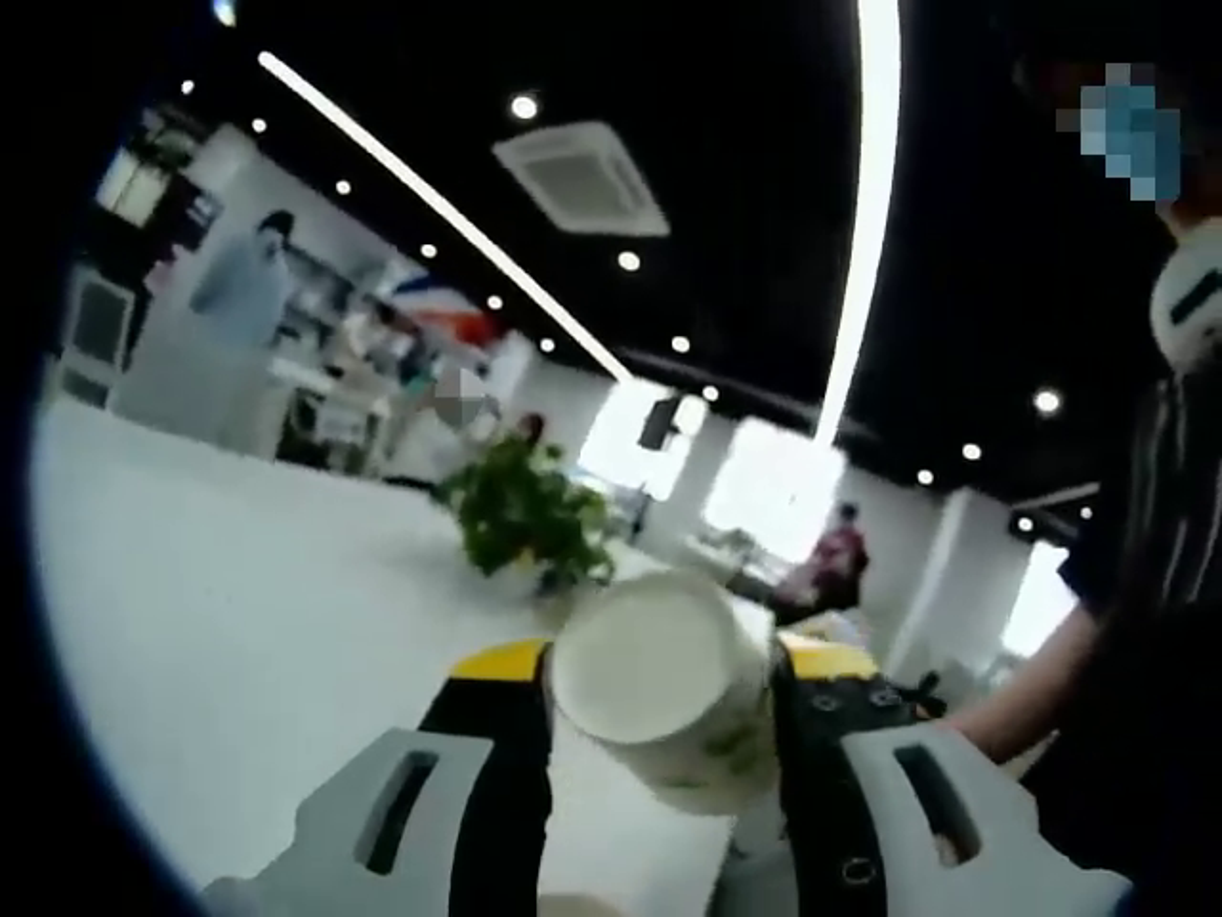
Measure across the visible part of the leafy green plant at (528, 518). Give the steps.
Physical size: about 31.5 cm
Edge pixels: (481, 455), (577, 584)
Size in pixels = sqrt((577 - 481)^2 + (584 - 455)^2) = 161 px
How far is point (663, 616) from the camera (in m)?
0.104
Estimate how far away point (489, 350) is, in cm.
561.9
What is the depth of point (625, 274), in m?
3.680
